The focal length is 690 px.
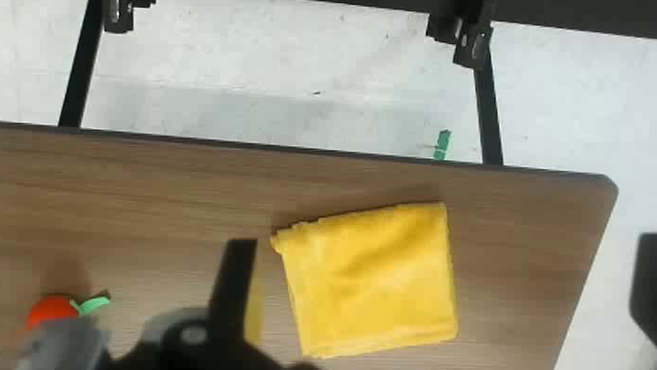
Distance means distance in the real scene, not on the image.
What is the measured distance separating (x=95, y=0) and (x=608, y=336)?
4.341 ft

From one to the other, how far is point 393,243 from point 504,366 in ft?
0.729

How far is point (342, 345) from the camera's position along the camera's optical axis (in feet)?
2.457

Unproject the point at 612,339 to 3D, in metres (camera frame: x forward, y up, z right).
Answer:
(1.621, -0.365, 0.669)

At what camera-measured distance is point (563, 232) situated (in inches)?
28.02

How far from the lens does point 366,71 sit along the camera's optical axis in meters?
1.333

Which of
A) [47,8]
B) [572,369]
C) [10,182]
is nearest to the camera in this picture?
[10,182]

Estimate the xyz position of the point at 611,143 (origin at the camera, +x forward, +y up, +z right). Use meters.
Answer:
(1.388, 0.083, 0.570)

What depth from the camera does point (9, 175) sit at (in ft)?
2.135

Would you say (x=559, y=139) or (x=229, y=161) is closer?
(x=229, y=161)

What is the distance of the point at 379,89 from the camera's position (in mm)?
1349

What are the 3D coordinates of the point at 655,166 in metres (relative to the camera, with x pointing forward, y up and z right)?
(1.417, 0.039, 0.674)

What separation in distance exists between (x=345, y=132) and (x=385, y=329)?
0.696 meters

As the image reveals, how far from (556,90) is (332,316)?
0.807 meters

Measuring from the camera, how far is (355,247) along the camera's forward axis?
69.7 cm

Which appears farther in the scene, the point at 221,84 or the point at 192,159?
the point at 221,84

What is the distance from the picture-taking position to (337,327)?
2.420 feet

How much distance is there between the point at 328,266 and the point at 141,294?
0.198m

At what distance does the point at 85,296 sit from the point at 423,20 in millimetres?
838

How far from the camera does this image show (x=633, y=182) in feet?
4.699

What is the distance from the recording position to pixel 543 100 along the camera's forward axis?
1.338m

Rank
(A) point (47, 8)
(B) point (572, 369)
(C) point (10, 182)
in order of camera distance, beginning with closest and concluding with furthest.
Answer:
(C) point (10, 182), (A) point (47, 8), (B) point (572, 369)
